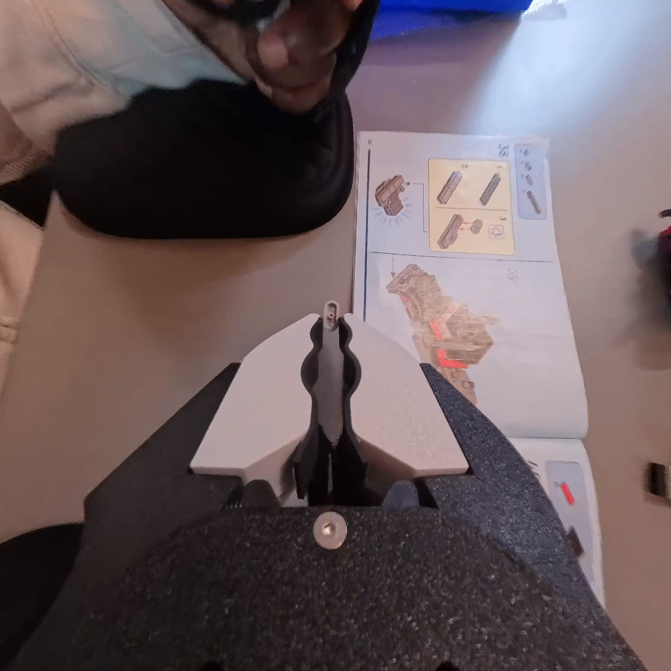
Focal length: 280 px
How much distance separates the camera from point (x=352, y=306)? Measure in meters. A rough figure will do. 0.17 m, roughly.
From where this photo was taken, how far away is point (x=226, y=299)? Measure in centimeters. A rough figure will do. 17 cm, roughly.
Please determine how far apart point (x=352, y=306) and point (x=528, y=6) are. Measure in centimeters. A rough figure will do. That's roughly 27 cm.
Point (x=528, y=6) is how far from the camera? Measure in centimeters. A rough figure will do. 21 cm from the camera.
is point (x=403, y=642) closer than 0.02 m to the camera no
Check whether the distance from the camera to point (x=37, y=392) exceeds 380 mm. no
